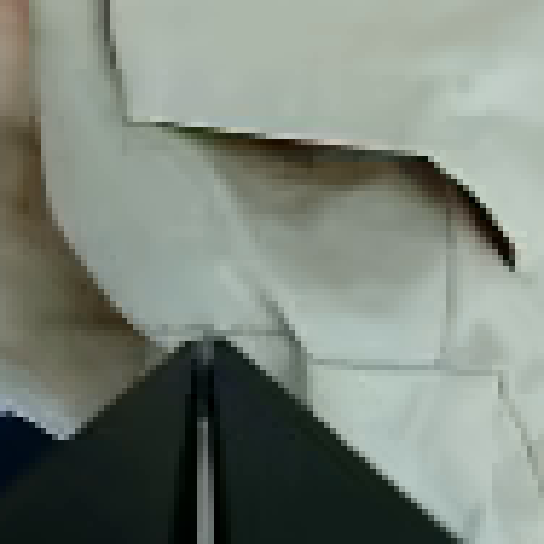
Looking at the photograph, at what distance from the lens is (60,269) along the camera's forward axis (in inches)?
11.49

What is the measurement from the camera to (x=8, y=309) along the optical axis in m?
0.291

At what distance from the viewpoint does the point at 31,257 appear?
29.2cm

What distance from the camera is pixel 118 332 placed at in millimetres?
291

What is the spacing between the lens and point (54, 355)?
0.292 meters
